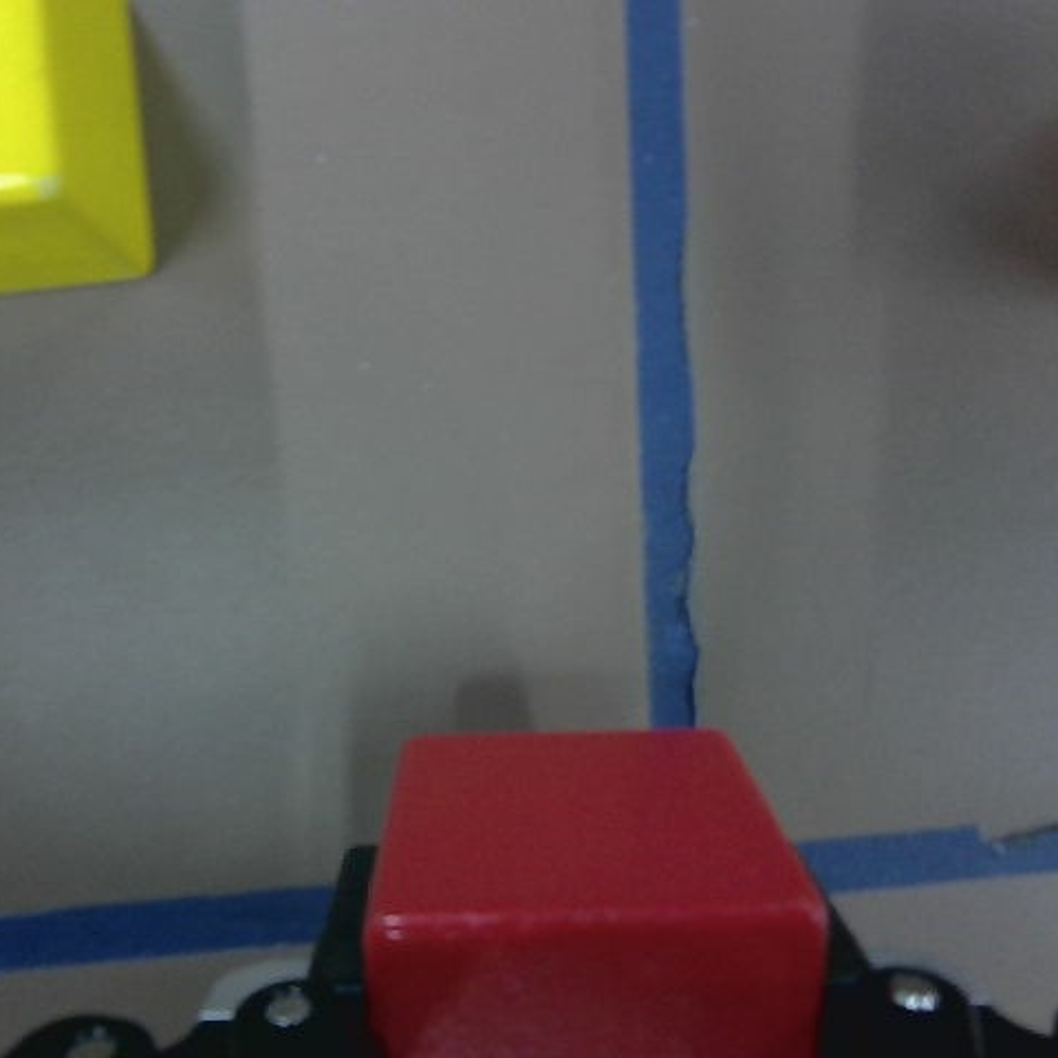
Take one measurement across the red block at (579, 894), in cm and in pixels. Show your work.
Real size ~ 5.1 cm
Edge pixels: (371, 894), (818, 894)
Size in the image = 818 - 371 = 447 px
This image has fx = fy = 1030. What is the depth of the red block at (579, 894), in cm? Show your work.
Depth = focal length * real size / size in the image = 1030 * 5.1 / 447 = 11.8 cm
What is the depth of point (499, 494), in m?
0.179
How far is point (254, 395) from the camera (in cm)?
17.3
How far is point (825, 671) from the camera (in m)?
0.186
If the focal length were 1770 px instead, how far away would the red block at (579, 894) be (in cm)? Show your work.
Depth = focal length * real size / size in the image = 1770 * 5.1 / 447 = 20.2 cm
